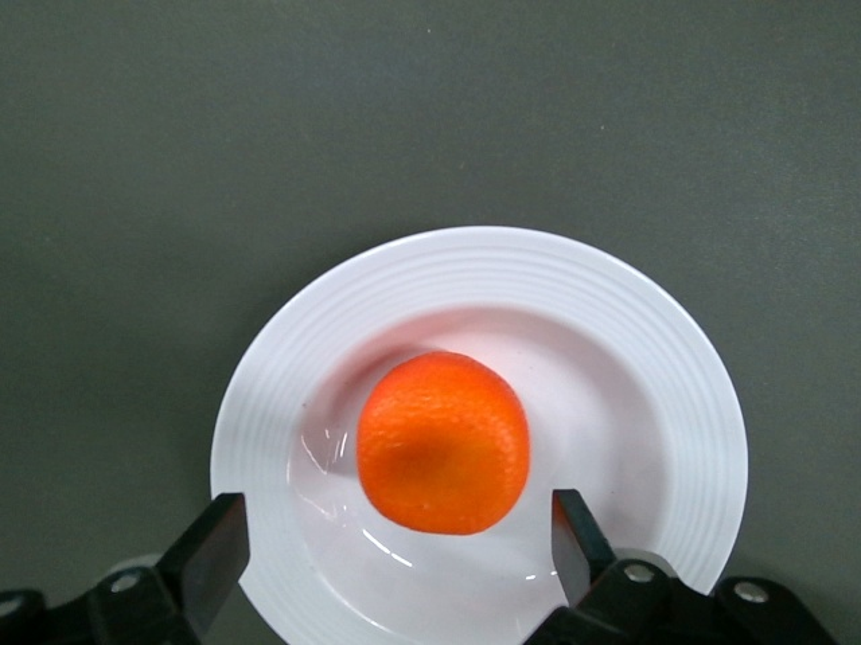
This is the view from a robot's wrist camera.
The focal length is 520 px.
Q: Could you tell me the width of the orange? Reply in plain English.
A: Maybe 2.4 inches.
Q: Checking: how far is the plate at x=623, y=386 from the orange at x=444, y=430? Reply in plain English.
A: About 3.3 inches apart.
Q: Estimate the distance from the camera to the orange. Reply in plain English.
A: Maybe 7.0 inches.
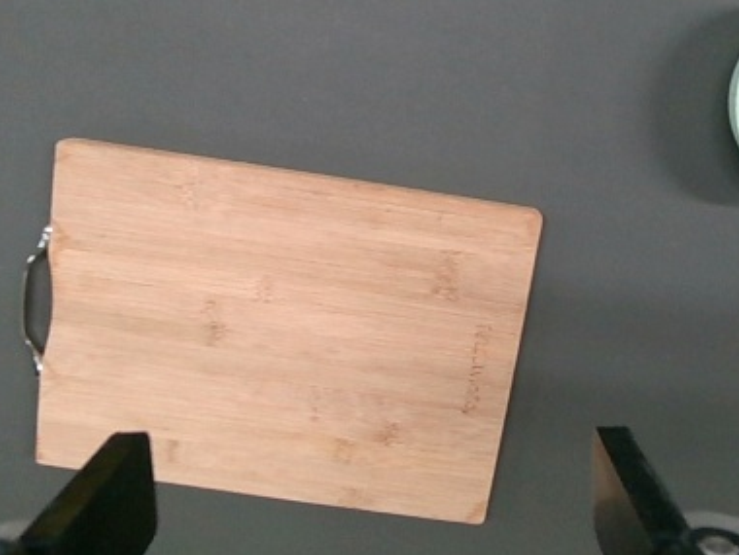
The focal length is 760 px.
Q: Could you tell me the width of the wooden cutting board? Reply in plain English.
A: Maybe 12.8 inches.
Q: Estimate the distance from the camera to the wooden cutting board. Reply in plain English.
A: Maybe 20.7 inches.
